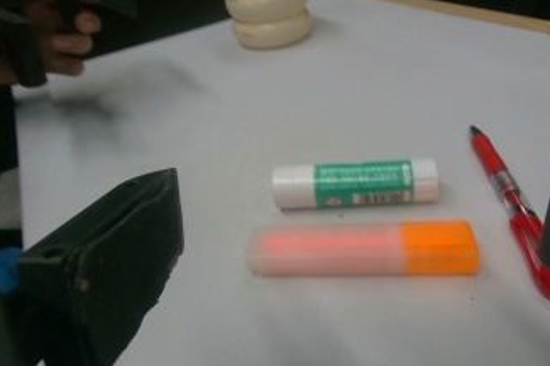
Input: Does a 6 cm opening suffice to grasp the green label across its width?
Output: Yep
Input: Does a 2 cm opening suffice to grasp the orange cap across its width?
Output: Nope
Input: How far from the camera would you say the green label is?
Output: ~21.1 cm
Input: What's the end-to-end length of the green label?
Output: ~5.4 cm
Input: distance from camera to the red pen?
Output: ~18.9 cm
Input: what depth is the orange cap at
Output: ~17.5 cm
